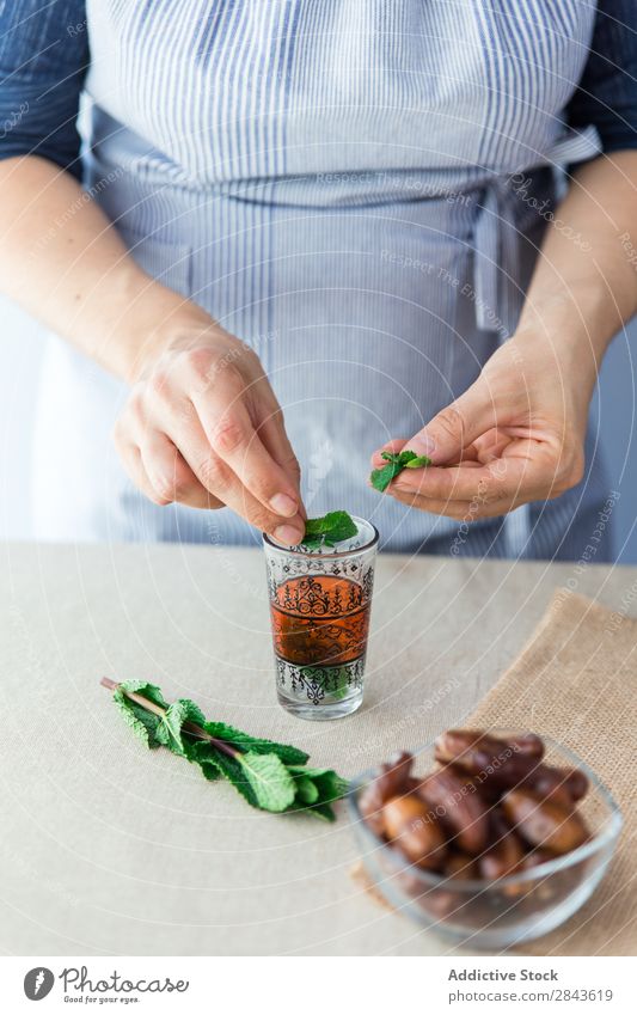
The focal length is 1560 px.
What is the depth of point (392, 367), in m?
1.03
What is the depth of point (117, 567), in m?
1.02
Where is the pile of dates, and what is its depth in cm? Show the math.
Position in the image: (478, 815)
Endpoints: (361, 813), (581, 815)
Apparent size = √((581 - 361)² + (815 - 813)²) = 220 px
True size ≈ 9.8 cm
Depth = focal length × true size / apparent size = 1560 × 9.8 / 220 = 69.5 cm
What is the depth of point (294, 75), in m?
0.97
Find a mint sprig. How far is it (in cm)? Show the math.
Position in the image: (228, 751)
Endpoints: (102, 682), (331, 803)
Apparent size = √((331 - 102)² + (803 - 682)²) = 259 px
True size ≈ 13.3 cm
Depth = focal length × true size / apparent size = 1560 × 13.3 / 259 = 80.1 cm
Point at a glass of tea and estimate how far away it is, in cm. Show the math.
Position in the image: (320, 621)
Endpoints: (316, 716), (354, 518)
Apparent size = √((354 - 316)² + (716 - 518)²) = 202 px
True size ≈ 10.9 cm
Depth = focal length × true size / apparent size = 1560 × 10.9 / 202 = 84.2 cm
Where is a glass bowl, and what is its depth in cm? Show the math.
Position in the image: (506, 894)
Endpoints: (374, 885), (611, 856)
Apparent size = √((611 - 374)² + (885 - 856)²) = 239 px
True size ≈ 10.6 cm
Depth = focal length × true size / apparent size = 1560 × 10.6 / 239 = 69.2 cm
